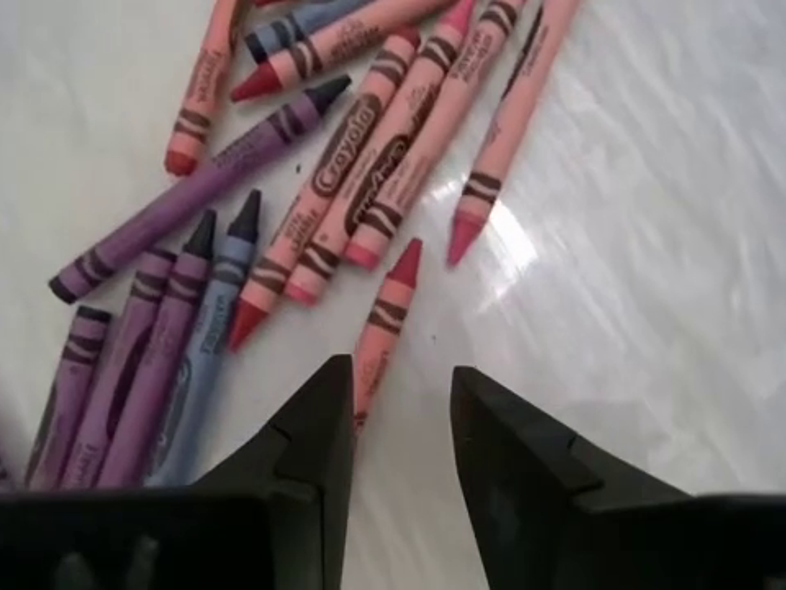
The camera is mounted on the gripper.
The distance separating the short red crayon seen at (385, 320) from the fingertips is 22 millimeters.
